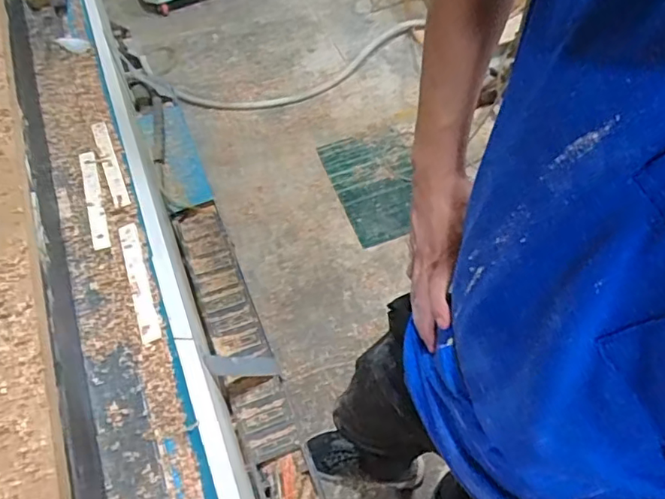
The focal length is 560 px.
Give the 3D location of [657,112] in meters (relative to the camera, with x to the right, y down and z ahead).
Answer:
(0.136, -0.057, 0.233)

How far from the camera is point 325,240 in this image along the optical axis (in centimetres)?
181.4

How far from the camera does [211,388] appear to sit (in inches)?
42.47

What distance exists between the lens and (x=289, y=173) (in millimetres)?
1989

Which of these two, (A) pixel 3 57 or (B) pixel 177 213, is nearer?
(A) pixel 3 57

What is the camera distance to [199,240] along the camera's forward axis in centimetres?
167.9

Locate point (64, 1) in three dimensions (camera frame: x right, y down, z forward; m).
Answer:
(-0.620, -0.572, 1.286)

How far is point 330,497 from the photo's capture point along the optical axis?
1380 mm

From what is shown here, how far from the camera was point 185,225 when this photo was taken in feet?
5.591

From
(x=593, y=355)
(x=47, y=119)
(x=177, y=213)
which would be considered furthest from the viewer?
(x=177, y=213)

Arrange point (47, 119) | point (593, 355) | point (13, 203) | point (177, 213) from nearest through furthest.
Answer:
point (593, 355), point (13, 203), point (47, 119), point (177, 213)

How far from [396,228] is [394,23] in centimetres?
101.8

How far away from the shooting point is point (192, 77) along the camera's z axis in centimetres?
238.7

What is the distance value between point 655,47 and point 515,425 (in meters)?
0.253

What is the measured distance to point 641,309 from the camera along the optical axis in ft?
0.886

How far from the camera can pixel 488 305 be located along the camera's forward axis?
394 mm

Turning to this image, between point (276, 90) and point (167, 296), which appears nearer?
point (167, 296)

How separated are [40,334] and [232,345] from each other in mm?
825

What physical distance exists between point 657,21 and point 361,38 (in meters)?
2.219

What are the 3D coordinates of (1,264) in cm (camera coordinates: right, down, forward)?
(-39.5, 1.8, 66.4)

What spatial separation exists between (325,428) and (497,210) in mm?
1236

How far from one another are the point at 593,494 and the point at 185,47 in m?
2.519
